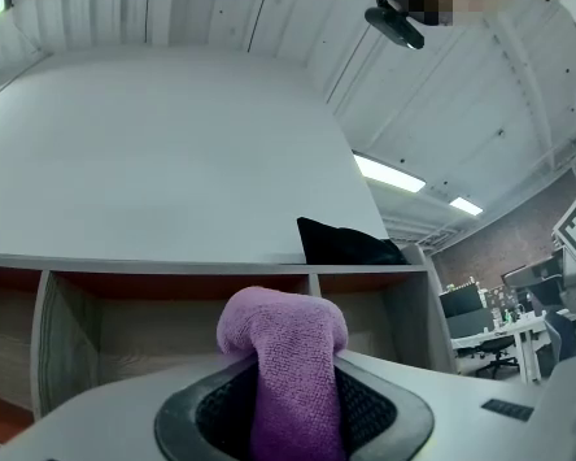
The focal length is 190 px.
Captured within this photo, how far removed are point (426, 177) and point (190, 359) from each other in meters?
3.32

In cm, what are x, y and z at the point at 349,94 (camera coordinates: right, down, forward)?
(53.4, -121.4, 152.2)

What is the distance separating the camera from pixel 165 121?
0.49m

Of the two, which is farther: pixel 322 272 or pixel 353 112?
pixel 353 112

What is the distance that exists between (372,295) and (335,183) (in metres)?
0.34

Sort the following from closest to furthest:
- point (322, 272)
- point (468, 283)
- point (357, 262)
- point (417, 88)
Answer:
point (322, 272) < point (357, 262) < point (417, 88) < point (468, 283)

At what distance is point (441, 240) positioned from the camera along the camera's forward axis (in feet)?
14.11

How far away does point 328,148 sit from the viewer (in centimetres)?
68.5

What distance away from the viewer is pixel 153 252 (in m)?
0.31

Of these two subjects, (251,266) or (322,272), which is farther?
(322,272)

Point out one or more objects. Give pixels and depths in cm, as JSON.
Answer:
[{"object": "black bag", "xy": [345, 243], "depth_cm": 35.3}, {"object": "purple cloth", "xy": [289, 407], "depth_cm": 6.5}]

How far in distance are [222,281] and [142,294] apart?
0.452ft

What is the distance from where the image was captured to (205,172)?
43.9cm

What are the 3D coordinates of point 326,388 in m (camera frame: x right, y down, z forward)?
(0.017, 0.068, 0.068)

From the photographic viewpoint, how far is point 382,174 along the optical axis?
179.6 cm

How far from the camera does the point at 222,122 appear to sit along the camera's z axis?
56.4 cm

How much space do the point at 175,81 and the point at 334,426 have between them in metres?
1.02

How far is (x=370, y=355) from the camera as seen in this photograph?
33.5 cm
